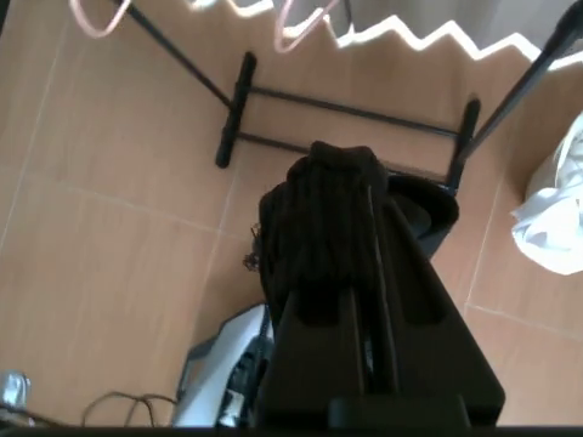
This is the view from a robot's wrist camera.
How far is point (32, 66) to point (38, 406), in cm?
127cm
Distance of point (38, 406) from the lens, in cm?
152cm
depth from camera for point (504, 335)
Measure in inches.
45in
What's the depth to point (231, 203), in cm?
137cm
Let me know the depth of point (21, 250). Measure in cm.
157cm
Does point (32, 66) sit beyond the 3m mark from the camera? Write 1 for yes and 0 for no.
0
